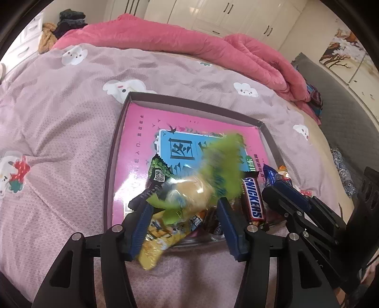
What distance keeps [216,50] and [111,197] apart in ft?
2.305

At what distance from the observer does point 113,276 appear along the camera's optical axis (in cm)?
4.2

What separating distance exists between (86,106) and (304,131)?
0.626 meters

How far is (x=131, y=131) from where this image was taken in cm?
20.3

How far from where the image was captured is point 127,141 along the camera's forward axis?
192 mm

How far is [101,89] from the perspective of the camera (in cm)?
22.6

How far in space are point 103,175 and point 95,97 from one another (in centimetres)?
14.6

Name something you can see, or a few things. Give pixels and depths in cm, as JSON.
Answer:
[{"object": "yellow packet", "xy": [153, 243], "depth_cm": 10.7}, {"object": "QR code", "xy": [157, 173], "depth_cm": 15.8}, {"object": "shallow dark box", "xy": [189, 103], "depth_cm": 25.3}]

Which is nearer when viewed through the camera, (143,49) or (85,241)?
(85,241)

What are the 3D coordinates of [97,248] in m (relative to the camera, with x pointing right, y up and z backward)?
(-0.050, -0.049, -0.061)

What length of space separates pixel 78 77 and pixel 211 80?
33.8cm

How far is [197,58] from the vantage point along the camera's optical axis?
55.1cm

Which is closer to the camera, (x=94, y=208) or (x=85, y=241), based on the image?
(x=85, y=241)

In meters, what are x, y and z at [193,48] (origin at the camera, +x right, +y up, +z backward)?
(0.030, 0.496, -0.499)

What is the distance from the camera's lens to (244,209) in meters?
0.153

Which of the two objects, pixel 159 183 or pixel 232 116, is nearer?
pixel 159 183

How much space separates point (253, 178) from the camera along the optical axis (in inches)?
6.80

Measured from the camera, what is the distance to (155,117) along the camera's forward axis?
0.768ft
